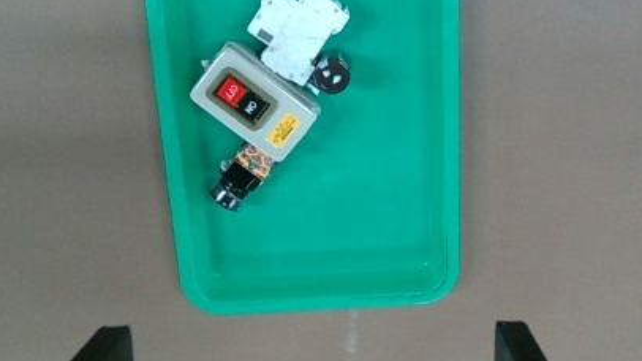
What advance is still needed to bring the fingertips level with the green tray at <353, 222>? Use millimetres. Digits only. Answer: 429
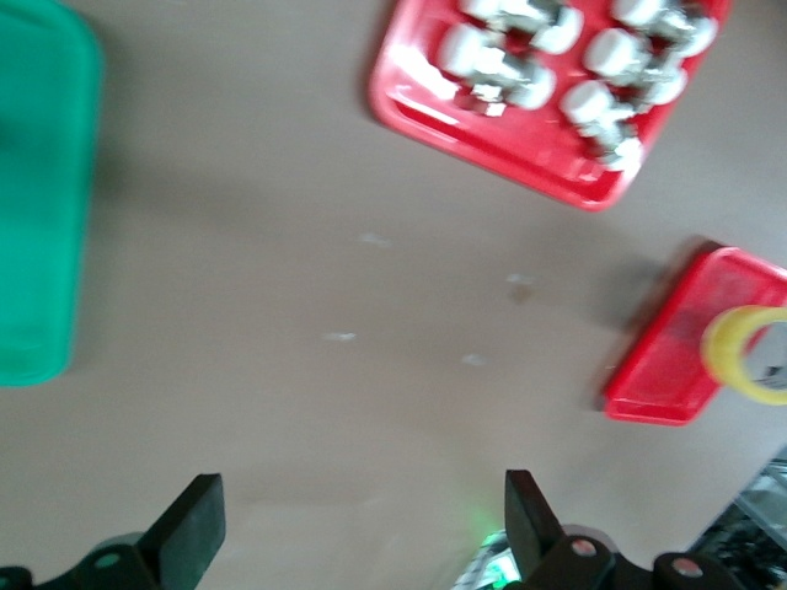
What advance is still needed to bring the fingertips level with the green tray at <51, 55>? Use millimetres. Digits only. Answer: 211
